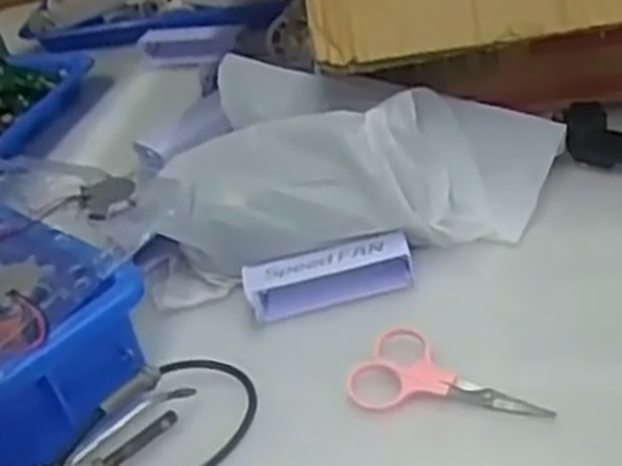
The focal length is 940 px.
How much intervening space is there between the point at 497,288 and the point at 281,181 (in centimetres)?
14.6

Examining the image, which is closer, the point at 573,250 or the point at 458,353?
the point at 458,353

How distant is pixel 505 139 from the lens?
61.2cm

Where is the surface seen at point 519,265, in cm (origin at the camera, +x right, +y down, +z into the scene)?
(12.9, 2.1, 57.2)

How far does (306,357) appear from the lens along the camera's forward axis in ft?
1.788

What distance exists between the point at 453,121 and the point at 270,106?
0.128 m

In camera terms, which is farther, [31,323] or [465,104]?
[465,104]

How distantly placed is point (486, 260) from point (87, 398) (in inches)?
9.52

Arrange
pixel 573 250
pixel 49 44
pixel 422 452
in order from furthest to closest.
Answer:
pixel 49 44, pixel 573 250, pixel 422 452

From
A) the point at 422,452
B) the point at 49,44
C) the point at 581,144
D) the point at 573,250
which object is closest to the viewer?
the point at 422,452

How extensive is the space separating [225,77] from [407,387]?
0.902 ft

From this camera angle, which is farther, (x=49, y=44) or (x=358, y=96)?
(x=49, y=44)

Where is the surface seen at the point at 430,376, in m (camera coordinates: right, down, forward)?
(0.065, 0.078, 0.510)

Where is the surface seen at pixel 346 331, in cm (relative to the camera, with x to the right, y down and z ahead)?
(2.1, 5.7, 55.5)

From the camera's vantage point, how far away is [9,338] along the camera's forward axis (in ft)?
1.595

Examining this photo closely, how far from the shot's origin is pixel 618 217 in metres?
0.594

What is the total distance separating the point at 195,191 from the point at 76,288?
0.096 metres

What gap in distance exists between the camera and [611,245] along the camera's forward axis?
0.574m

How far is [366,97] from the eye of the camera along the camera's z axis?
0.632m

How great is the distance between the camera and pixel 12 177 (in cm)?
62.6

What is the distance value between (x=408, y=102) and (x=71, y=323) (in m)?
0.232

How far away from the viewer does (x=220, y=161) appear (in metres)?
0.590

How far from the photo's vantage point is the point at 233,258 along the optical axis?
59.8 cm
